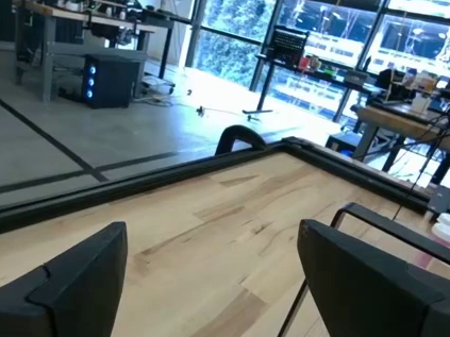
the small white cap seen at (448, 219) distance from fingertips = 377 mm.
